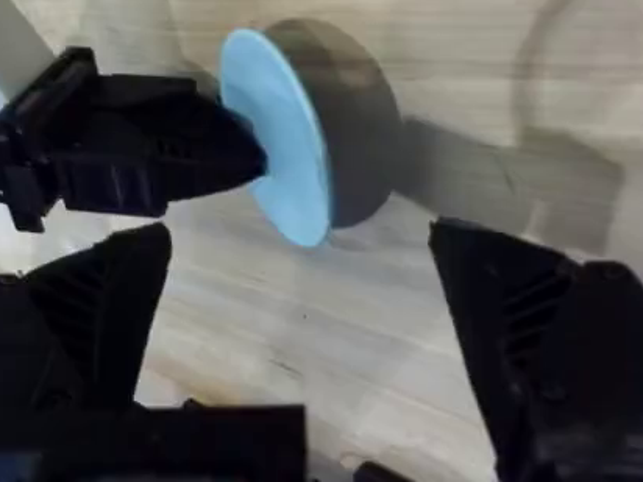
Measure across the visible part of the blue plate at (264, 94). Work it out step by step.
Actual span ≈ 11.0 cm
Edges: (244, 31), (313, 246)
Span in pixels = √((313 - 244)² + (246 - 31)²) = 226 px
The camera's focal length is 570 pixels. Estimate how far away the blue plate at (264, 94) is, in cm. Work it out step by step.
Depth = focal length · actual span / span in pixels = 570 · 11.0 / 226 = 27.7 cm
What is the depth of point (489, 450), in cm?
30.3
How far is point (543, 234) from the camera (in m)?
0.250
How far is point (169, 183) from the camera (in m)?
0.287
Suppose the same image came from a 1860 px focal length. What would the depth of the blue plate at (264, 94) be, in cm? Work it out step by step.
Depth = focal length · actual span / span in pixels = 1860 · 11.0 / 226 = 90.5 cm
